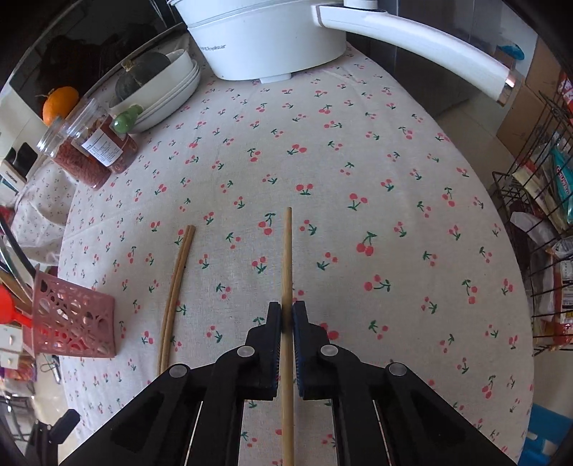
Is the separation between the spot at pixel <232, 297> and the camera under 9 centimetres? Answer: nope
I need the actual distance from the spot at pixel <253, 321> to the spot at pixel <389, 240>, not the on-screen one. Say it as you would aloud. Answer: eleven centimetres
How far from the camera would you say the spot at pixel <467, 300> is? Say it as you would aloud. Answer: twelve centimetres
For this image, determine the depth of the spot at pixel <381, 405>. Say it as you would aloud. Answer: six centimetres
what depth is the spot at pixel <253, 321> at
Say it as you would aloud. Answer: fifteen centimetres
How far away from the viewer does the spot at pixel <435, 148> sit? Say it as you would aloud. Answer: sixteen centimetres
What's the depth of the spot at pixel <441, 157> in this frame? Say it as you would aloud. Answer: fifteen centimetres
